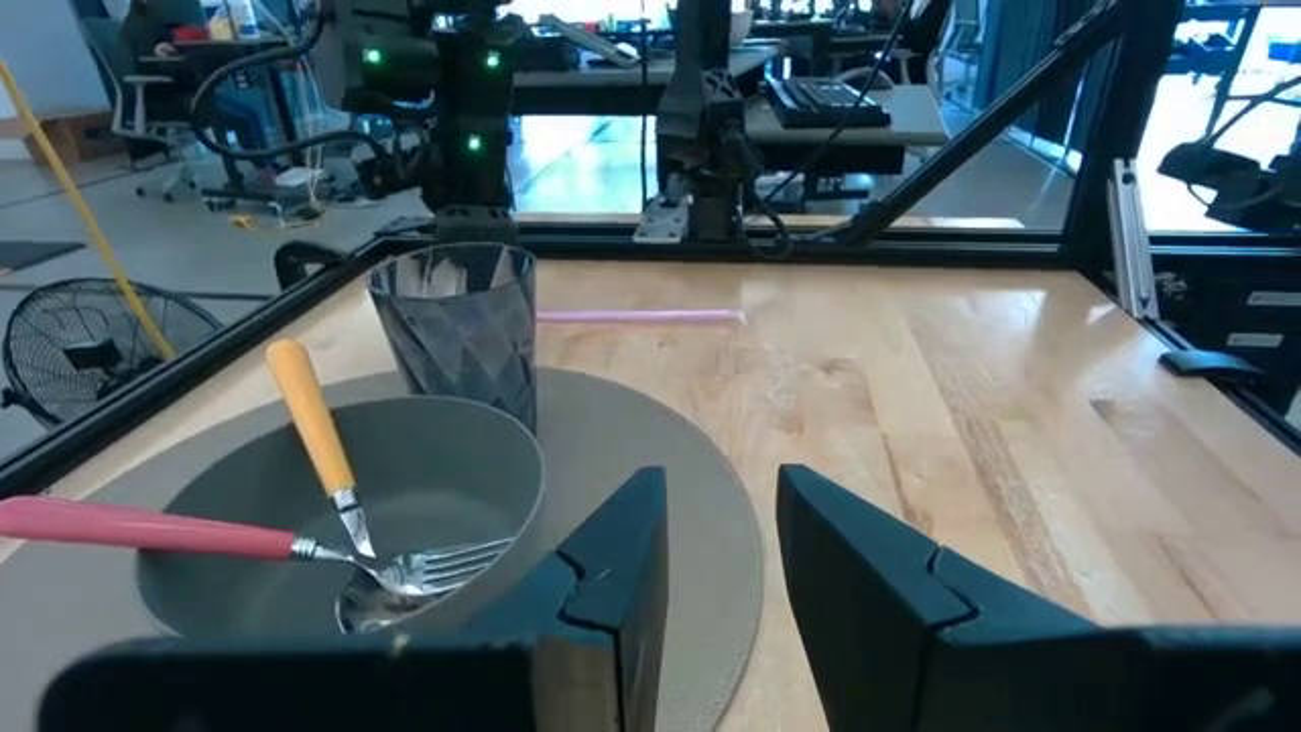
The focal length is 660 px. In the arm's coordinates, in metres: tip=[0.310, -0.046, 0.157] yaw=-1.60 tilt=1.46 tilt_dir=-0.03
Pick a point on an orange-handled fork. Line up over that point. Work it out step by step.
Orange-handled fork: at (307, 415)
Going straight down, the gripper lands: below the picture
Gap right in the picture ≈ -0.186 m
Gap up in the picture ≈ 0.200 m
Picture right, in the arm's axes = (cos(yaw), sin(yaw)) = (cos(-1.60), sin(-1.60)) = (-0.029, -1.000)
Picture up, in the arm's axes = (-sin(yaw), cos(yaw)) = (1.000, -0.029)
Move = gap right * picture right + gap up * picture up = -0.186 * (-0.029, -1.000) + 0.200 * (1.000, -0.029) = (0.205, 0.180) m
Goal = tip + move = (0.310, -0.046) + (0.205, 0.180) = (0.515, 0.134) m
Length of the move = sqrt(0.205^2 + 0.180^2) = 0.273 m
Lined up before moving (within 0.02 m)? 0.273 >= 0.02, so no
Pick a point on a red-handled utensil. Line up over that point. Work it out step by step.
Red-handled utensil: at (141, 527)
Going straight down, the gripper lands: below the picture
Gap right in the picture ≈ -0.210 m
Gap up in the picture ≈ 0.112 m
Picture right, in the arm's axes = (cos(yaw), sin(yaw)) = (cos(-1.60), sin(-1.60)) = (-0.029, -1.000)
Picture up, in the arm's axes = (-sin(yaw), cos(yaw)) = (1.000, -0.029)
Move = gap right * picture right + gap up * picture up = -0.210 * (-0.029, -1.000) + 0.112 * (1.000, -0.029) = (0.118, 0.207) m
Goal = tip + move = (0.310, -0.046) + (0.118, 0.207) = (0.428, 0.161) m
Length of the move = sqrt(0.118^2 + 0.207^2) = 0.238 m
Lined up before moving (within 0.02 m)? 0.238 >= 0.02, so no
